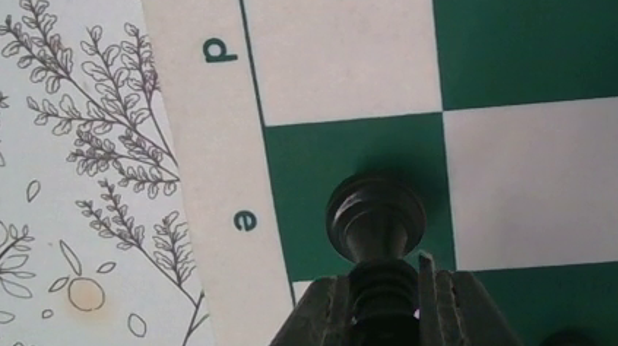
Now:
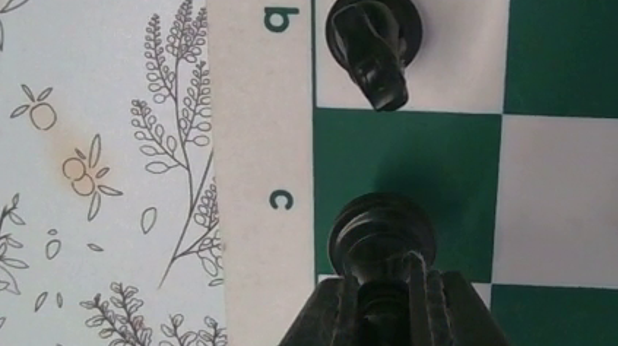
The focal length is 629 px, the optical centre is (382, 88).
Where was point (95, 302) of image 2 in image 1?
[7, 26]
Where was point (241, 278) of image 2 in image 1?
out of view
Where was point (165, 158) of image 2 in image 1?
out of view
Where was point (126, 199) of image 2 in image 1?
out of view
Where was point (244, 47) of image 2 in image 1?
out of view
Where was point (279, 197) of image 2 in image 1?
out of view
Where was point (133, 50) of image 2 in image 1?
out of view
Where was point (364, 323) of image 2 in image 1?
on the gripper
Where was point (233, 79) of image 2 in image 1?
out of view
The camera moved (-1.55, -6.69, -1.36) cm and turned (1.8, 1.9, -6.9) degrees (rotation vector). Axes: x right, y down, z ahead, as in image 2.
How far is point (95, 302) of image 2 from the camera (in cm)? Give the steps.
Match in image 1: (7, 26)
Lens distortion: small
Without the rotation = (7, 26) rotated by (-1.8, -1.9, 6.9) degrees = (-11, -2)
Disparity in y = -2 - 302 = -304 px
Pixels from centre = -2 - 88 = -90 px
Depth = (focal length * move down - pixels from centre * move ahead) / disparity = (629 * (-6.69) - (-90) * (-1.36)) / (-304) = (-4208.01 - 122.4) / (-304) = -4330.41 / (-304) = 14.2 cm
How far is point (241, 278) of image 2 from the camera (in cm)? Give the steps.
Match in image 1: out of view, so can't triangulate
Depth by eye: about 13.6 cm
